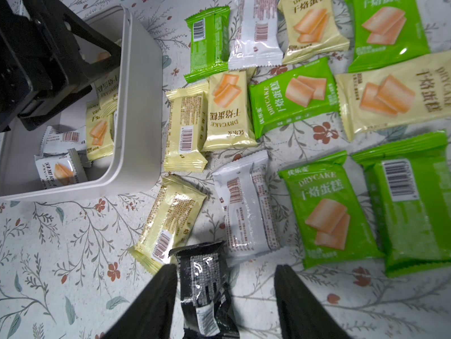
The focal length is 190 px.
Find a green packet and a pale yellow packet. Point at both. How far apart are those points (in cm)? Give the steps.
Green packet: pixel (424, 227), depth ≈ 11.9 cm
Pale yellow packet: pixel (426, 88), depth ≈ 13.3 cm
Offset across the image ≈ 8.8 cm
Depth offset = 13.3 − 11.9 = 1.4 cm
Straight-line distance = √(offset across the image² + depth offset²) = √(8.8² + 1.4²) = 8.9 cm
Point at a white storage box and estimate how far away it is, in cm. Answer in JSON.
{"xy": [127, 172], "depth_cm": 17.3}
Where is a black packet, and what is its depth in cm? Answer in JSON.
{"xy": [206, 300], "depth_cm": 14.3}
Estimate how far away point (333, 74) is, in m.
0.173
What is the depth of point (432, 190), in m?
0.121
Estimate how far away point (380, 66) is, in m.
0.150
